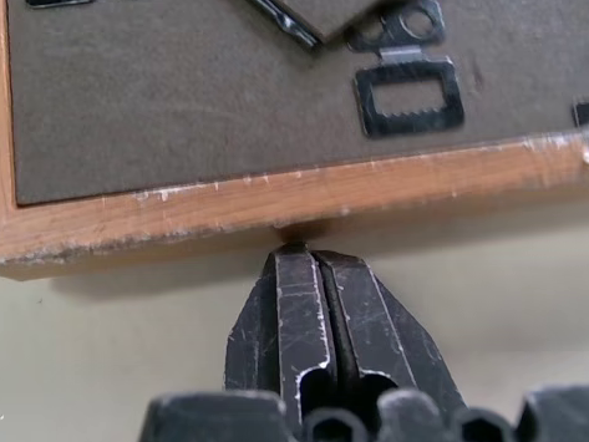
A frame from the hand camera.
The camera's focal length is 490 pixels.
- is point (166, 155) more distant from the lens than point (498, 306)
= no
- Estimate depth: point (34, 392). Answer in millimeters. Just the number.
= 106
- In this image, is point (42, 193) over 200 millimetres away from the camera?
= no
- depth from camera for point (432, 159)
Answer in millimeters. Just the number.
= 93
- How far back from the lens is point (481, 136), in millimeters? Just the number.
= 95
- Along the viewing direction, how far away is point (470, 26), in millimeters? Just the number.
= 101
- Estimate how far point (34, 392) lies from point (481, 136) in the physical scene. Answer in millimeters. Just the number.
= 109
